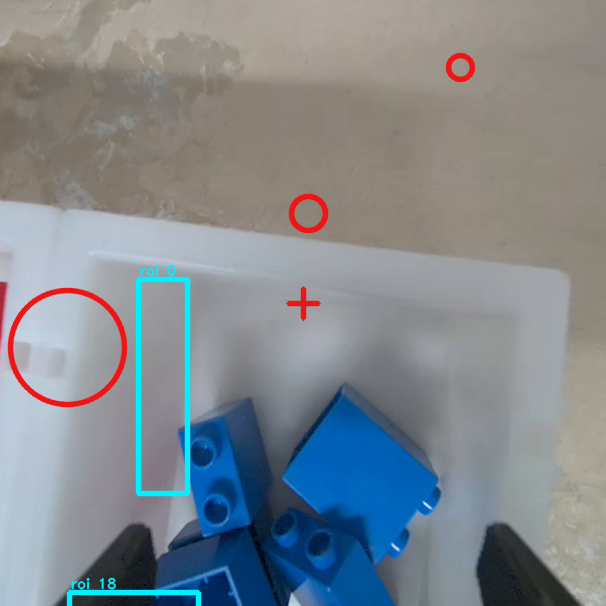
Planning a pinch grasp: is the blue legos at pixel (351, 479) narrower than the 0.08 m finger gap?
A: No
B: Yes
B
